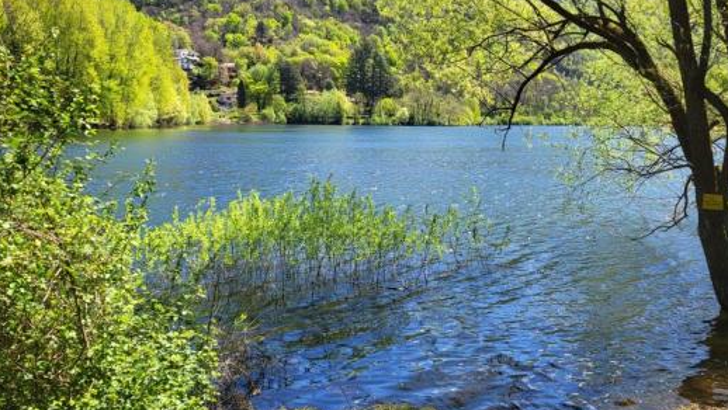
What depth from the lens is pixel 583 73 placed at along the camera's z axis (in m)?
15.8

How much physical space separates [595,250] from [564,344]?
1025 cm

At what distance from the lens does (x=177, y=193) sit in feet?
105

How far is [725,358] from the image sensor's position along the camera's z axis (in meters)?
11.6

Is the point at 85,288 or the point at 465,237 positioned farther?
the point at 465,237

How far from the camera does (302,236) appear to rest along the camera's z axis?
16.7 metres

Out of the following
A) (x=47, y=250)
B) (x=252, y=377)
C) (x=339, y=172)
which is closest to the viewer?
(x=47, y=250)

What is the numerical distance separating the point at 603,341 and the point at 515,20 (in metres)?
6.77

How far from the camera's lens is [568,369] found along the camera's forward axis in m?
11.3

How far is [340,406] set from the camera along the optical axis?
9.89 m

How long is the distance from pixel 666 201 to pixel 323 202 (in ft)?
73.9

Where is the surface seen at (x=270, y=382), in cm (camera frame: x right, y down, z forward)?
(-153, 292, 1070)

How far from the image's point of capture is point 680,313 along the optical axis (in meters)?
14.7

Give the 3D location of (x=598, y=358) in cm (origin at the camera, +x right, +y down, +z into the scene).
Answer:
(430, 283, 1186)

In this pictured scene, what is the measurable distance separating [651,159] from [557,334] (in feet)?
15.0

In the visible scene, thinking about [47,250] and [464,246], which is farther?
[464,246]

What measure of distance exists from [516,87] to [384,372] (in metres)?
7.38

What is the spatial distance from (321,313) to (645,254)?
12.3m

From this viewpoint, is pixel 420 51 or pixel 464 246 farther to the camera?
pixel 464 246

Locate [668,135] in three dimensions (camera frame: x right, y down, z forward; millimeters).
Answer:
(6841, -1564, 14422)

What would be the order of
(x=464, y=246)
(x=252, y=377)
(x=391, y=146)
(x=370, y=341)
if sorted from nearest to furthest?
(x=252, y=377) < (x=370, y=341) < (x=464, y=246) < (x=391, y=146)

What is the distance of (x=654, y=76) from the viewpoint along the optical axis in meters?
11.8

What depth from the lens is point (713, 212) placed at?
12.2 meters
